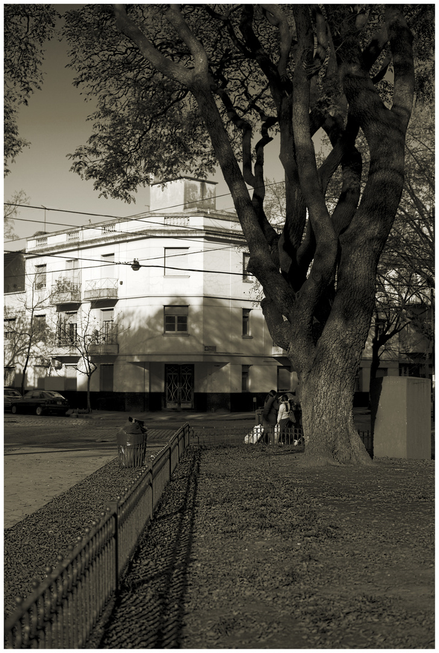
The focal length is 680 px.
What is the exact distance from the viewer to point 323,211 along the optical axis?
12.3 meters

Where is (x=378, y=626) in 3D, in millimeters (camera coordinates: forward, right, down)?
(4621, 1076, 2031)

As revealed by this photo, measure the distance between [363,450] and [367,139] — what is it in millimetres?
5708

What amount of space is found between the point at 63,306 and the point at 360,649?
140 ft

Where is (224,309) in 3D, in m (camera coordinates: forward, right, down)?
(40.59, 0.32, -0.99)

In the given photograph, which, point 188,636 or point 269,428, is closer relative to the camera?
point 188,636

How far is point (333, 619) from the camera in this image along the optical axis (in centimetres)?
477

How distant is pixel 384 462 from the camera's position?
13.3 meters

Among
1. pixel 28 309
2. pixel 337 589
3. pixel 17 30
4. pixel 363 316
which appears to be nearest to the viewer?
pixel 337 589

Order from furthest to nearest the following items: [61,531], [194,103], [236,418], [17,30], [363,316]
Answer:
1. [236,418]
2. [194,103]
3. [17,30]
4. [363,316]
5. [61,531]

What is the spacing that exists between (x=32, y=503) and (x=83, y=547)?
6.38m

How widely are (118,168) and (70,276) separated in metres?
28.5

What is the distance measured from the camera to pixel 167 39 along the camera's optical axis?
52.1 ft

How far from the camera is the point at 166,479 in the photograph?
10.8 m

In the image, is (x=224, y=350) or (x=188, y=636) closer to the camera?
(x=188, y=636)

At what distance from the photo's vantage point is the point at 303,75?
41.6ft

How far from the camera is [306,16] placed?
513 inches

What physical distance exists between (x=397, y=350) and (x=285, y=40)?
36934mm

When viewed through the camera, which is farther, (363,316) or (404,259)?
(404,259)

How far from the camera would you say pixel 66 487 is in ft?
39.3

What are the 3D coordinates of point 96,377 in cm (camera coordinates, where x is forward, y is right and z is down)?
(4250, -767, 318)

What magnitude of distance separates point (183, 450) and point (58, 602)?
457 inches

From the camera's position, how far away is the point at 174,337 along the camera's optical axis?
3953cm
